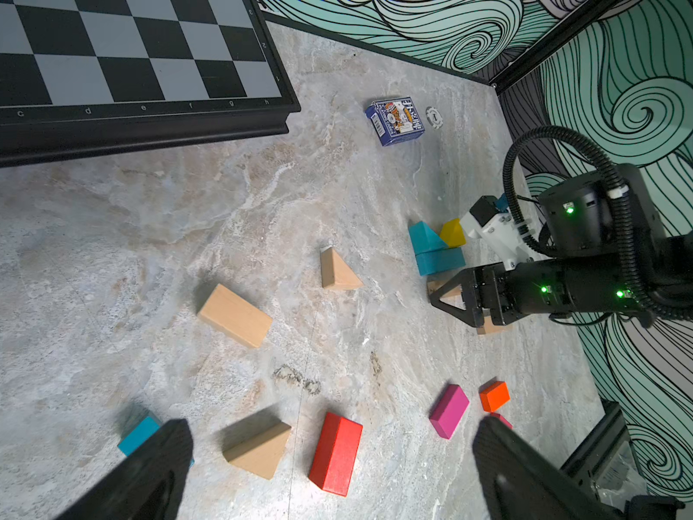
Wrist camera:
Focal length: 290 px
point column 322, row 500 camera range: 28.1 centimeters.
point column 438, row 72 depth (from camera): 58.4 centimeters.
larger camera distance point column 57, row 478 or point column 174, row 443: Point column 57, row 478.
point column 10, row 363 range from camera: 19.0 centimeters.
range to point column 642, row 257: 25.1 centimeters.
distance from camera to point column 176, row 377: 24.0 centimeters.
